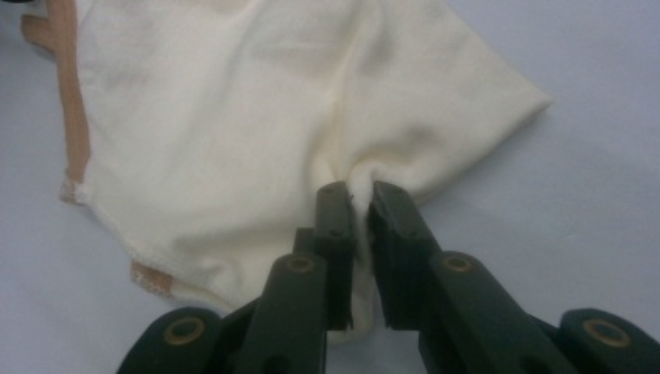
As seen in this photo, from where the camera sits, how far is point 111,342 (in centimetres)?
12.2

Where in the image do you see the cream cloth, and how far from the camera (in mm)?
(257,133), 107 mm

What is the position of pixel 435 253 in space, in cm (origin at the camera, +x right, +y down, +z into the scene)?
(2.2, 1.4, 7.2)

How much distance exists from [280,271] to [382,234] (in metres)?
0.03

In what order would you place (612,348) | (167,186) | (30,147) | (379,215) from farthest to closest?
(30,147) → (167,186) → (379,215) → (612,348)

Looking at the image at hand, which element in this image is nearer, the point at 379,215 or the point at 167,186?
the point at 379,215

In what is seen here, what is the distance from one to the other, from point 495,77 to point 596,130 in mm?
47

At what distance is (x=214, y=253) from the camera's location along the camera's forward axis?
0.328 ft

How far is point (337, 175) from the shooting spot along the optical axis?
10.0cm

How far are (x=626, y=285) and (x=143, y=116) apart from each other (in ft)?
0.55

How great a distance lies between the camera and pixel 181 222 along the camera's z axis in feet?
0.33

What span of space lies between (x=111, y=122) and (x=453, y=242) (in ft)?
0.42

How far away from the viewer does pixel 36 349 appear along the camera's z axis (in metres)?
0.12

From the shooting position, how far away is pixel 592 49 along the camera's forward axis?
125mm

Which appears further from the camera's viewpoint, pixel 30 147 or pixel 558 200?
pixel 30 147

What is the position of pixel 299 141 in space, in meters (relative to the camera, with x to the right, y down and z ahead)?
(-0.009, -0.014, 0.103)

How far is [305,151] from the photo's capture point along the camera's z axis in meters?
0.10

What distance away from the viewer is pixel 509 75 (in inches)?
4.04
